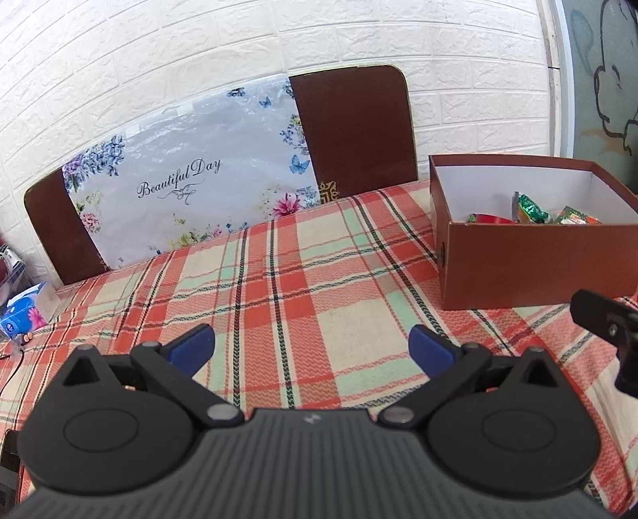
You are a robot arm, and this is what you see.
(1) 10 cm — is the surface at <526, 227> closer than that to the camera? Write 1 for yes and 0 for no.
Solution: 0
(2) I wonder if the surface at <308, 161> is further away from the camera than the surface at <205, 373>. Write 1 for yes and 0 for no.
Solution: 1
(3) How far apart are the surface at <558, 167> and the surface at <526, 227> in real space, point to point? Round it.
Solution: 23 cm
